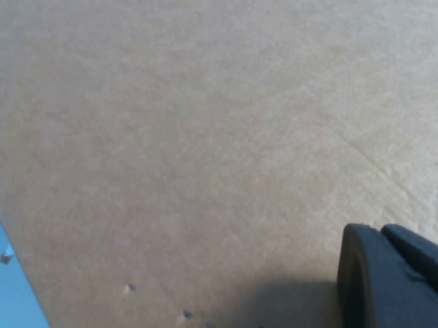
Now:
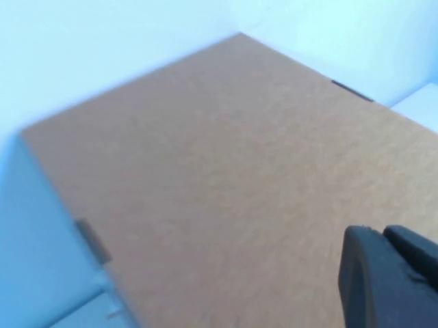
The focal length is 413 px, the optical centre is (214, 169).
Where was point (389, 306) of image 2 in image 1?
on the gripper
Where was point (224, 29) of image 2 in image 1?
out of view
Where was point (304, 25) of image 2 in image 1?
out of view
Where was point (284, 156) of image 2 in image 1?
[337, 29]
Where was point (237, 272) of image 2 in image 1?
[265, 219]
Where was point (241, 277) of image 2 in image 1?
[273, 230]
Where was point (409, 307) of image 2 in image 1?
on the gripper
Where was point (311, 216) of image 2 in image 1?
[396, 131]
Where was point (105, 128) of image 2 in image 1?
out of view
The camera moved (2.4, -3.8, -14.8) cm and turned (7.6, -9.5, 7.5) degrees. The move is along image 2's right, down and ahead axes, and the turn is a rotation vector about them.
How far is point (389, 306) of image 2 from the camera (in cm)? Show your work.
In image 1: it moves with the camera, so can't triangulate
Depth by eye ≈ 7.5 cm
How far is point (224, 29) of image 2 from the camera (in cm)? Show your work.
In image 1: out of view, so can't triangulate
Depth by eye ≈ 46.2 cm
